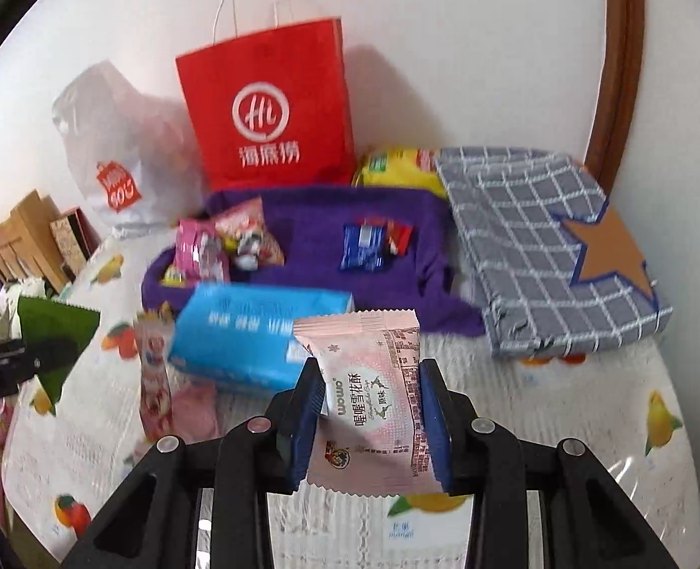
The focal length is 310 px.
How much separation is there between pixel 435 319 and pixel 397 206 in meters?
0.189

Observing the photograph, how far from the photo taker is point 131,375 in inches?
10.71

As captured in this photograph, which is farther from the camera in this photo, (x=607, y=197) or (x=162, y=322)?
(x=607, y=197)

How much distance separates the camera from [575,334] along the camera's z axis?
0.228 m

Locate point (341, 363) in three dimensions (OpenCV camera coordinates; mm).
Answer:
(-3, 28, 109)

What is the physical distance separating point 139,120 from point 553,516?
56.0 cm

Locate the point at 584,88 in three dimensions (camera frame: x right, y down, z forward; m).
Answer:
(0.409, -0.357, 0.347)

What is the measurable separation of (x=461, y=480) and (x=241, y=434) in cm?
5.9

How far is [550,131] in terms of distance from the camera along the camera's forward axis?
0.426 meters

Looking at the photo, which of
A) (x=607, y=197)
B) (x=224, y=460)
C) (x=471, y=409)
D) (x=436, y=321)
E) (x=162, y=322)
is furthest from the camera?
(x=607, y=197)

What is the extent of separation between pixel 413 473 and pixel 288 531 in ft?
0.489

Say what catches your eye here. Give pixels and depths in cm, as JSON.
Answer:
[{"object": "blue tissue pack", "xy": [245, 343], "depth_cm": 22.3}, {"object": "checked box", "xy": [541, 248], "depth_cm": 31.4}, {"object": "pink packet", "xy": [378, 399], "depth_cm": 10.4}]

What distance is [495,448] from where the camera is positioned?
0.214ft

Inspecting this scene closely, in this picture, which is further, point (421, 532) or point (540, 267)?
point (540, 267)

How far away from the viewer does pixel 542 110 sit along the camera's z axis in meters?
0.403

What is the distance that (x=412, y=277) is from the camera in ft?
1.046

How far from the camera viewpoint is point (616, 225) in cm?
29.9

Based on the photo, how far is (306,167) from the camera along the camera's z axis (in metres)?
0.411
